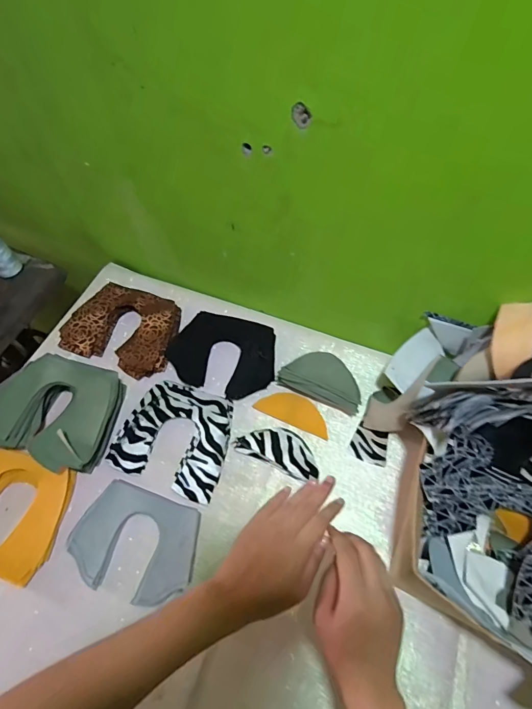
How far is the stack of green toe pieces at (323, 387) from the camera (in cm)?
59.9
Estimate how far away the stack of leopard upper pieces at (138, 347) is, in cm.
66.8
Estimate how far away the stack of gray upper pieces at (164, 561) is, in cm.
50.7
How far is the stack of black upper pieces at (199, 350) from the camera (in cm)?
63.6
